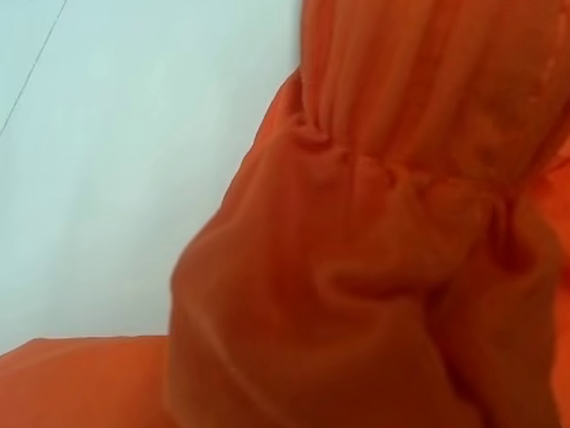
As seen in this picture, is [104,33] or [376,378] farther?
[104,33]

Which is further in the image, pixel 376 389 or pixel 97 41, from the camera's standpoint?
pixel 97 41

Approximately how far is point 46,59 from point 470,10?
26.4 centimetres

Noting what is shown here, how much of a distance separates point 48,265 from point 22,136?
76 millimetres

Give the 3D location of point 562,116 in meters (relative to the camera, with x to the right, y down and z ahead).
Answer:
(0.052, -0.018, 0.097)

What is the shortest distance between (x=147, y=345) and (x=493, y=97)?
111mm

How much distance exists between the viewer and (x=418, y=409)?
0.096 meters

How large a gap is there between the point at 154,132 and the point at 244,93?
0.047 m

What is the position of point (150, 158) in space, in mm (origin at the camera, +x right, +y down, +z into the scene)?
(-62, -26, 250)

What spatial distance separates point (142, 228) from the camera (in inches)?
9.16

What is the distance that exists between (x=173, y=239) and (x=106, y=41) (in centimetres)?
13.3

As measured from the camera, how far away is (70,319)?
0.709ft

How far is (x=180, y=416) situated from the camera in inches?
4.28

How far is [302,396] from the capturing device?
0.094 m

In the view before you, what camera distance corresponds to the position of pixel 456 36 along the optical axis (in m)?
0.089

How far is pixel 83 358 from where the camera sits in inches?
6.03

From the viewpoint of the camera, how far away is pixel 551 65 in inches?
3.59

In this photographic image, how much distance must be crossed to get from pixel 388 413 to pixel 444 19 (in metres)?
0.069

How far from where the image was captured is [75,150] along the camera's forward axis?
0.845 feet

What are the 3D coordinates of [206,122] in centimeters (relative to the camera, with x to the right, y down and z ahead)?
(-3.7, -4.4, 25.6)
